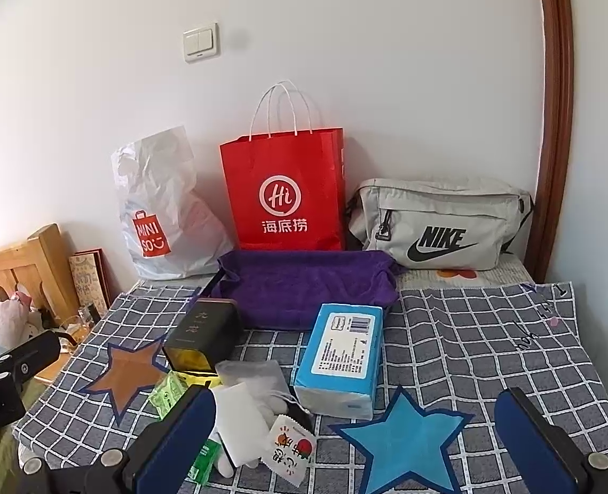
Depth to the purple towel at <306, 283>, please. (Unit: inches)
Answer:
The purple towel at <306, 283> has a depth from the camera of 24.8in.
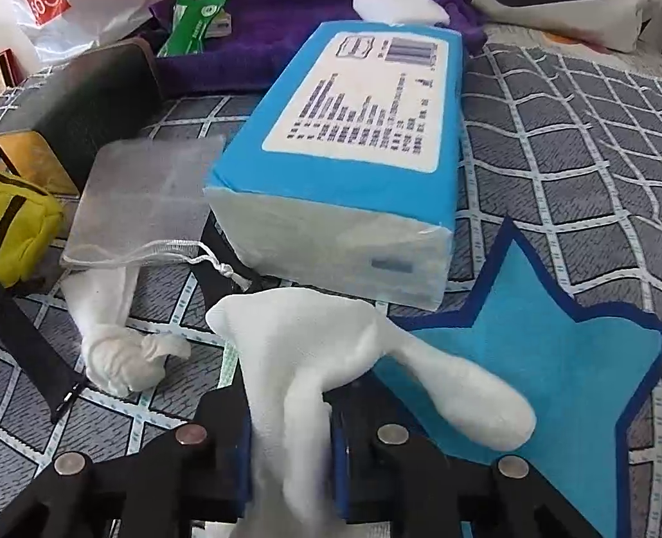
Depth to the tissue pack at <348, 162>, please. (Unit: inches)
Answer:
The tissue pack at <348, 162> has a depth from the camera of 5.2in.
